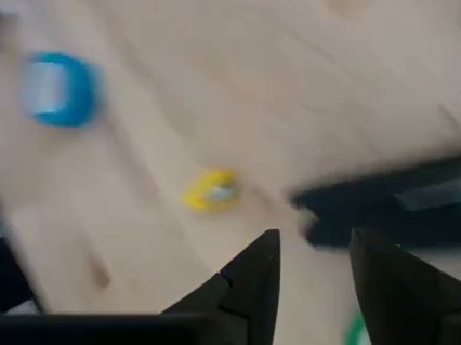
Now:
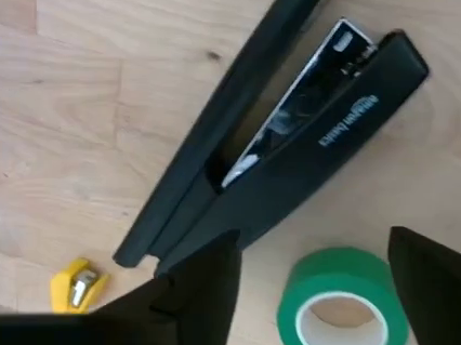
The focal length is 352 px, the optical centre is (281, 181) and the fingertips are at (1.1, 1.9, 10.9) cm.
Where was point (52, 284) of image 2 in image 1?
[200, 177]
